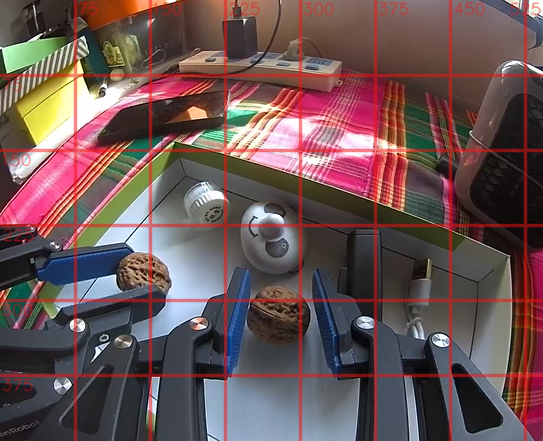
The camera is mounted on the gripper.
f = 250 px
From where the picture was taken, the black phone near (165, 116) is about 247mm away.
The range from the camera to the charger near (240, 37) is 296mm.
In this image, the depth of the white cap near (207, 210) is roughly 148mm.
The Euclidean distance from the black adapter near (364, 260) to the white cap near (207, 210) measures 93mm.
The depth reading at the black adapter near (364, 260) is 117mm.
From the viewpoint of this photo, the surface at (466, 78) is 273mm away.
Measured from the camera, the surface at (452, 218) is 162mm away.
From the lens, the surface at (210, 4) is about 386mm away.
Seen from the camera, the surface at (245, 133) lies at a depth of 232mm.
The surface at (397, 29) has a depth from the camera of 285mm.
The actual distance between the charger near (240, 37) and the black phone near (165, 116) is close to 172mm.
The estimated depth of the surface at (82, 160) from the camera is 231mm.
